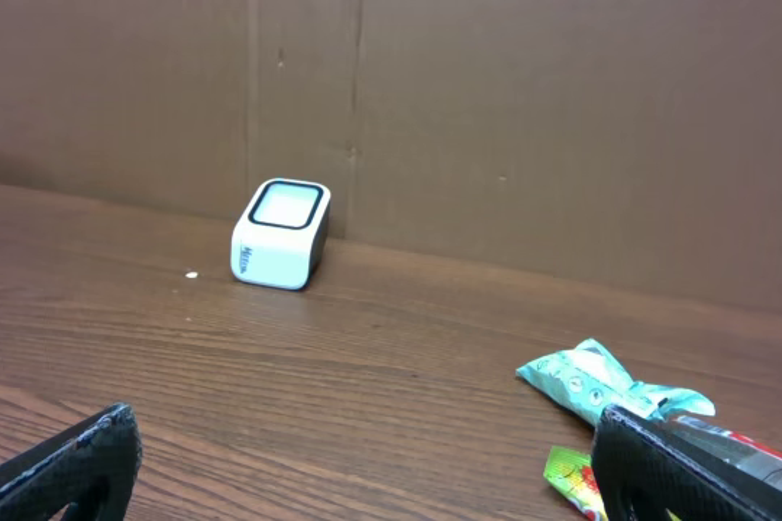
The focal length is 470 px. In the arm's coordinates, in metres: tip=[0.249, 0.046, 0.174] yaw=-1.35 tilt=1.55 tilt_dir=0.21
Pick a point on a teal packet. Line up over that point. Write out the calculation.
Teal packet: pixel (578, 375)
Where the gripper would land: below the picture
Offset right in the picture ~ 0.178 m
Offset up in the picture ~ 0.215 m
Picture right, in the arm's axes = (cos(yaw), sin(yaw)) = (cos(-1.35), sin(-1.35)) = (0.219, -0.976)
Picture up, in the arm's axes = (-sin(yaw), cos(yaw)) = (0.976, 0.219)
Move = offset right * picture right + offset up * picture up = 0.178 * (0.219, -0.976) + 0.215 * (0.976, 0.219) = (0.249, -0.127) m
Goal = tip + move = (0.249, 0.046) + (0.249, -0.127) = (0.498, -0.081) m
Distance to move = sqrt(0.249**2 + (-0.127)**2) = 0.280 m
Lined up to begin with (within 0.02 m)? 0.280 >= 0.02, so no
